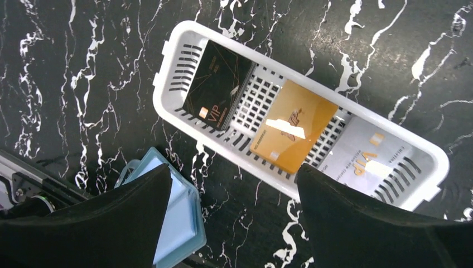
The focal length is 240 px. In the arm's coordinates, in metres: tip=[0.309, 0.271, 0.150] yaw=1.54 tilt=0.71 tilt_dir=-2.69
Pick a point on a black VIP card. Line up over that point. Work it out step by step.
Black VIP card: pixel (225, 69)
Going straight down, the gripper lands at: (273, 128)
Offset right in the picture: about -0.053 m
Offset up in the picture: about 0.059 m
Picture right, in the arm's axes = (cos(yaw), sin(yaw)) = (cos(1.54), sin(1.54)) = (0.031, 1.000)
Picture up, in the arm's axes = (-sin(yaw), cos(yaw)) = (-1.000, 0.031)
Move = offset right * picture right + offset up * picture up = -0.053 * (0.031, 1.000) + 0.059 * (-1.000, 0.031) = (-0.061, -0.051) m
Target = tip + move = (0.309, 0.271) + (-0.061, -0.051) = (0.248, 0.220) m
Length of the move = sqrt((-0.061)^2 + (-0.051)^2) = 0.080 m
Lined up already (within 0.02 m)? 0.080 >= 0.02, so no
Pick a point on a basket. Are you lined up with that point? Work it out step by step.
Basket: pixel (408, 187)
Going straight down, the gripper lands at: (273, 128)
Offset right in the picture: about 0.125 m
Offset up in the picture: about -0.044 m
Picture right, in the arm's axes = (cos(yaw), sin(yaw)) = (cos(1.54), sin(1.54)) = (0.031, 1.000)
Picture up, in the arm's axes = (-sin(yaw), cos(yaw)) = (-1.000, 0.031)
Move = offset right * picture right + offset up * picture up = 0.125 * (0.031, 1.000) + (-0.044) * (-1.000, 0.031) = (0.048, 0.124) m
Target = tip + move = (0.309, 0.271) + (0.048, 0.124) = (0.357, 0.395) m
Length of the move = sqrt(0.048^2 + 0.124^2) = 0.133 m
Lined up (within 0.02 m)? 0.133 >= 0.02, so no
